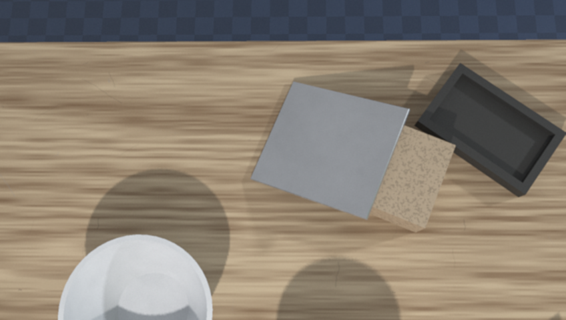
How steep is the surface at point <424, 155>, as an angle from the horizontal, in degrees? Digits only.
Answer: 0
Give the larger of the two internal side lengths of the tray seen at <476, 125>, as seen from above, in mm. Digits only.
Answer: 104
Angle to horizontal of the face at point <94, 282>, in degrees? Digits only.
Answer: 65
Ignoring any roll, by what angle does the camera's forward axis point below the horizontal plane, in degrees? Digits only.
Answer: 77
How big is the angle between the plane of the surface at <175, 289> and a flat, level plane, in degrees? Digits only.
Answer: 0
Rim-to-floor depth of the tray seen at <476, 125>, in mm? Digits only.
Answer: 9
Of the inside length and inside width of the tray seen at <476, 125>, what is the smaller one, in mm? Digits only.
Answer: 58
